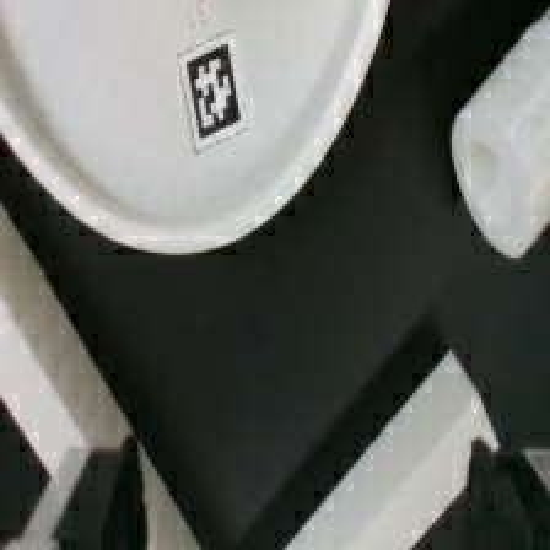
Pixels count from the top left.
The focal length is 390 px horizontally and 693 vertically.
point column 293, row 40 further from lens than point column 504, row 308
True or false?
false
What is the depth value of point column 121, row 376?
The depth of point column 121, row 376 is 20.4 cm.
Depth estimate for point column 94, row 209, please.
In camera coordinates, point column 94, row 209 has a depth of 17.5 cm.
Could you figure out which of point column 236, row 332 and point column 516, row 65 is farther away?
Between point column 236, row 332 and point column 516, row 65, the object deeper in the scene is point column 236, row 332.
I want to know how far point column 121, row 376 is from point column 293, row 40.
The estimated distance from point column 293, row 40 to point column 121, row 376 is 13.0 cm.
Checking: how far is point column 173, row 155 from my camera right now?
The camera sees point column 173, row 155 at a depth of 17.9 cm.
